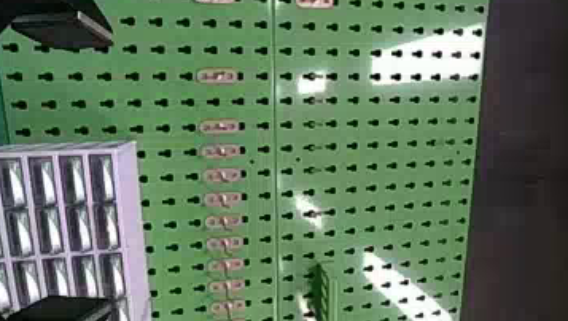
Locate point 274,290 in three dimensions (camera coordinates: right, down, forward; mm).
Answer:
(-22, 295, 771)

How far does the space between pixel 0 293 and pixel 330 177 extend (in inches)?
24.24

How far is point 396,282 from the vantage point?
0.84m

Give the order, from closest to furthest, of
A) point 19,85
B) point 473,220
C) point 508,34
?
point 19,85 → point 508,34 → point 473,220

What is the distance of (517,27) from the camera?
2.881 ft

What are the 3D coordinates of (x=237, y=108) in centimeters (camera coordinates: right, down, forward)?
(-9.3, -10.4, 69.6)

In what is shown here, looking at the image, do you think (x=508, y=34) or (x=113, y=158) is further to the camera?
(x=508, y=34)

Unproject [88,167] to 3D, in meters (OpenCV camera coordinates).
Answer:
(-0.294, 0.011, 0.506)

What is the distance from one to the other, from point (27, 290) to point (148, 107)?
0.36 metres

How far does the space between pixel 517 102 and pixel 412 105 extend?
0.35 metres

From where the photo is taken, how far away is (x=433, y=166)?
0.82 meters

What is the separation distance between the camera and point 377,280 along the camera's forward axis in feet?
2.72

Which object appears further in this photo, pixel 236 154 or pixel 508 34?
pixel 508 34

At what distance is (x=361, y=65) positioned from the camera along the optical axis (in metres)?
0.74

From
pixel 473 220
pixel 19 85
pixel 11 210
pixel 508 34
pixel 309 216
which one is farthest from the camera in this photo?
pixel 473 220

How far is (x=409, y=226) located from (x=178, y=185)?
1.809 feet

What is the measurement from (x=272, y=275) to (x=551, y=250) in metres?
0.87

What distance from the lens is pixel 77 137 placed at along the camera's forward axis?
0.64 metres

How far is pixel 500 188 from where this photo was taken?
0.95m

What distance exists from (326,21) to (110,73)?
43.6 centimetres

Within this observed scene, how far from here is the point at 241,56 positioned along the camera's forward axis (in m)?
0.68

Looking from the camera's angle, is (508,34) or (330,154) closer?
(330,154)

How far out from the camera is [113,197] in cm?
52.0
